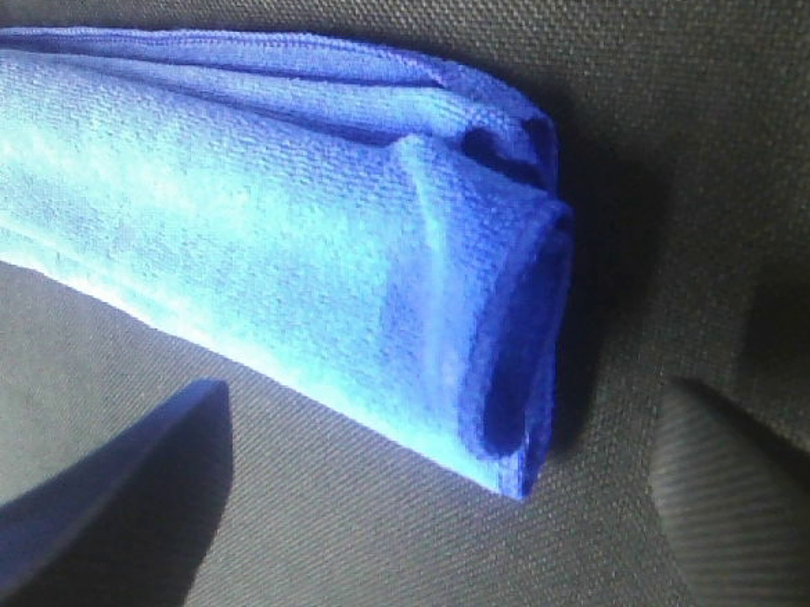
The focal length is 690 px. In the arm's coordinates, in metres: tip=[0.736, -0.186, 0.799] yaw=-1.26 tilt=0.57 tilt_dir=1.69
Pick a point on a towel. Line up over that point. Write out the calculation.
Towel: pixel (334, 212)
Going straight down, the gripper lands at: (457, 420)
Gap right in the picture ≈ -0.034 m
Gap up in the picture ≈ 0.033 m
Picture right, in the arm's axes = (cos(yaw), sin(yaw)) = (cos(-1.26), sin(-1.26)) = (0.306, -0.952)
Picture up, in the arm's axes = (-sin(yaw), cos(yaw)) = (0.952, 0.306)
Move = gap right × picture right + gap up × picture up = -0.034 × (0.306, -0.952) + 0.033 × (0.952, 0.306) = (0.021, 0.042) m
New position = tip + move = (0.736, -0.186) + (0.021, 0.042) = (0.757, -0.144) m
Distance to move = √(0.021² + 0.042²) = 0.047 m
Lined up before the move (within 0.02 m)? 0.047 ≥ 0.02, so no
